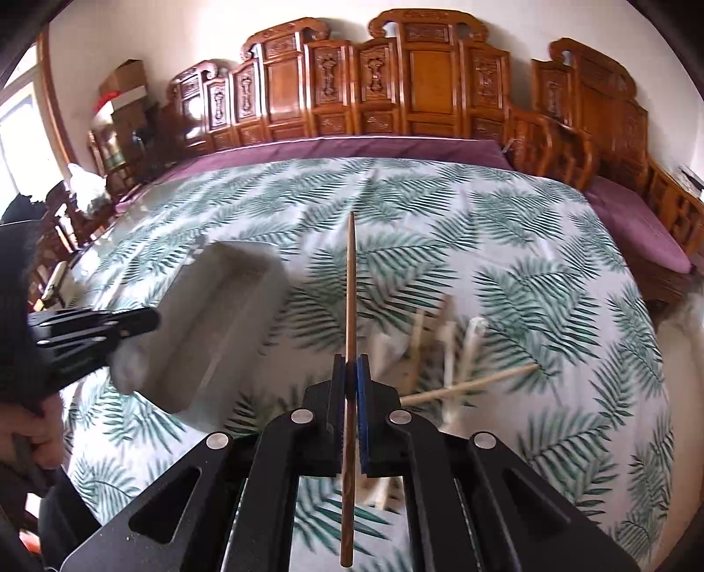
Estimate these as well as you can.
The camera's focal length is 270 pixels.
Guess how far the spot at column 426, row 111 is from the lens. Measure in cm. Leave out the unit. 92.0
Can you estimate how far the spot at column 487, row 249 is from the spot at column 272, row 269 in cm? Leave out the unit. 26.7
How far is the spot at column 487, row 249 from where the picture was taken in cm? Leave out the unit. 32.2
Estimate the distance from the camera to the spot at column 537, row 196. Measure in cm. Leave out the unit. 40.9
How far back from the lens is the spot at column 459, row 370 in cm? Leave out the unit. 22.1
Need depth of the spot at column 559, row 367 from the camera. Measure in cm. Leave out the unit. 20.4
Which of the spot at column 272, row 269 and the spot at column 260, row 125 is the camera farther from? spot at column 260, row 125
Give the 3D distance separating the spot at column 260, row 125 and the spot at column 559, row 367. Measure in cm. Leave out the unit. 153.0
